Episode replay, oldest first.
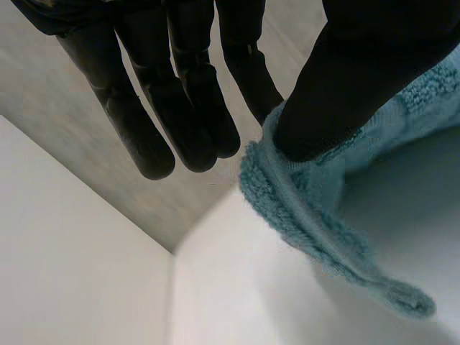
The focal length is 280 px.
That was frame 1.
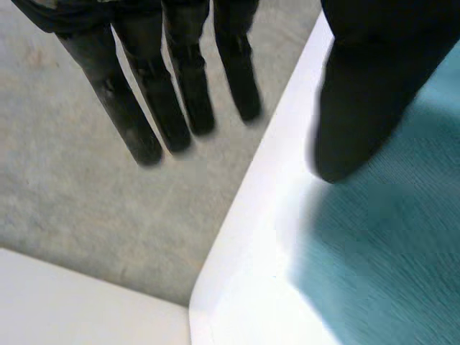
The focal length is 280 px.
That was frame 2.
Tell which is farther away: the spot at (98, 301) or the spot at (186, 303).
The spot at (186, 303).
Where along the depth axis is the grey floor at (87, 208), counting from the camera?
50.5 centimeters.
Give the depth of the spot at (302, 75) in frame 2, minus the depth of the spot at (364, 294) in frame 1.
25.6 centimeters.
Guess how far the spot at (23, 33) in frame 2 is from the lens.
45.1 centimeters.
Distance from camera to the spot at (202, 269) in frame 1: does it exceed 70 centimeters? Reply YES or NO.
NO.
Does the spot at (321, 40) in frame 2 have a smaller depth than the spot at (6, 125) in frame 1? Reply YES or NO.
YES.
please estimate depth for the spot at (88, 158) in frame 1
64.3 centimeters.
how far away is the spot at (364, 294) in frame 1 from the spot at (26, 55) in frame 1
72.6 centimeters.
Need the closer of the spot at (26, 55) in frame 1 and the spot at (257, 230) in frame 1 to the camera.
The spot at (257, 230) in frame 1.
